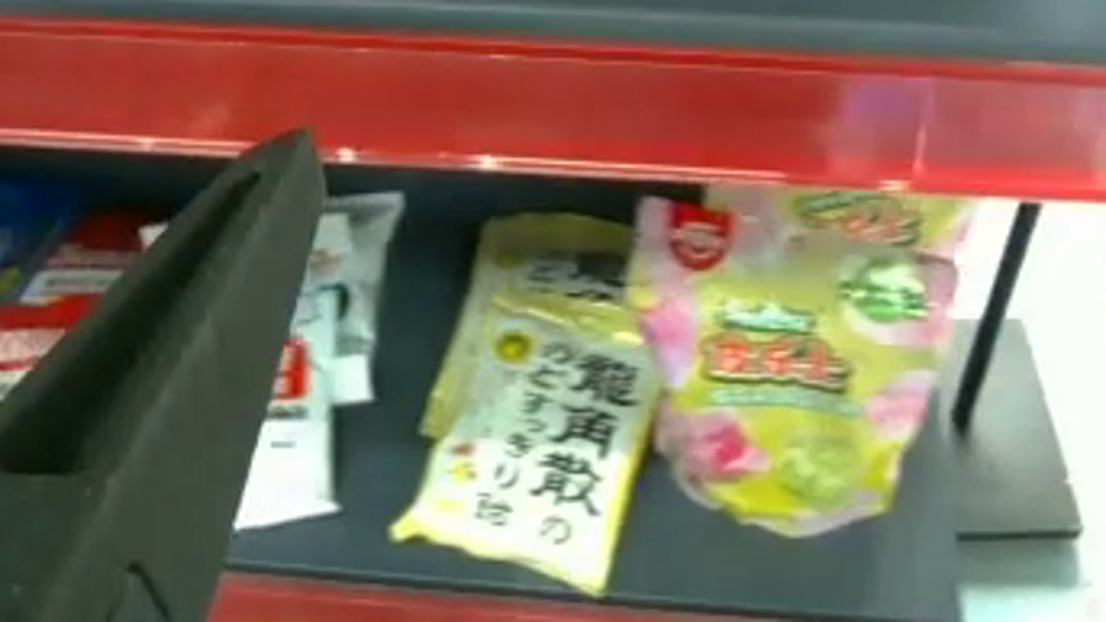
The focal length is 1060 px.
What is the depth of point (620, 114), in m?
0.318
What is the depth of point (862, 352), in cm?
56.6
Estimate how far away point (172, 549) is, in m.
0.087
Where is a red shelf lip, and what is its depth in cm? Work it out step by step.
Pixel: (578, 75)
Opposite edges: (411, 166), (417, 38)
Size in pixels = sqrt((417 - 411)**2 + (166 - 38)**2) = 128 px
True size ~ 4.0 cm
Depth = focal length * true size / size in pixels = 1060 * 4.0 / 128 = 33.1 cm
